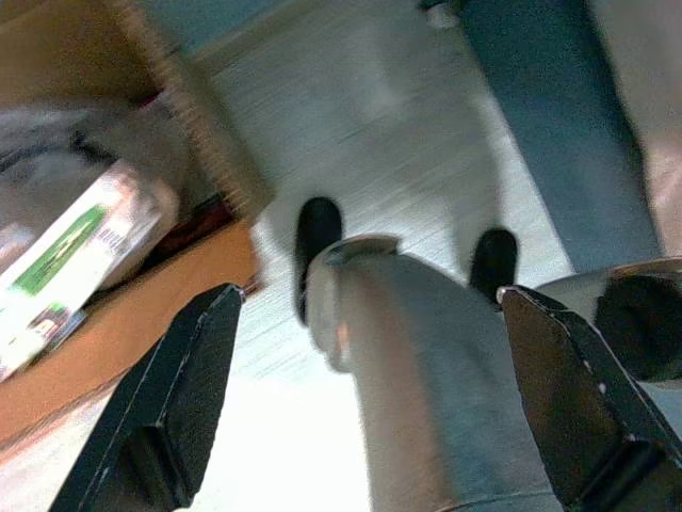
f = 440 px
Give the pixel coordinates of a cardboard box. Answer: x=107, y=267
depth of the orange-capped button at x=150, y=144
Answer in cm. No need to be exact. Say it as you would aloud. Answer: no orange-capped button visible
I'm trying to tell which is farther from the camera, the spot at x=649, y=443 or the spot at x=318, y=150. Answer: the spot at x=318, y=150
Find the pale floor and give the pixel. Answer: x=406, y=139
distance from camera to the spot at x=236, y=316 in cm? No need to be exact. Say it as you would aloud. Answer: eleven centimetres
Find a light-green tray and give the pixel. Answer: not in view
